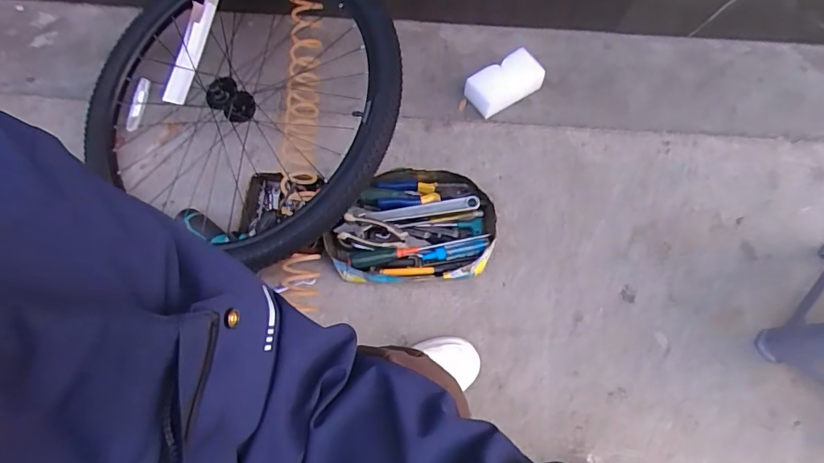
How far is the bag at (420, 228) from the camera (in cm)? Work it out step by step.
Edge pixels: (322, 237), (497, 235)
Actual size ≈ 34.8 cm
Size in the image = √((497 − 322)² + (237 − 235)²) = 175 px
Focal length ≈ 490 px
Depth = focal length × actual size / size in the image = 490 × 34.8 / 175 = 97.4 cm
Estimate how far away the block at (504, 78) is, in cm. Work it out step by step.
Edge pixels: (470, 103), (539, 63)
Actual size ≈ 17.8 cm
Size in the image = √((539 − 470)² + (103 − 63)²) = 80 px
Depth = focal length × actual size / size in the image = 490 × 17.8 / 80 = 109.0 cm
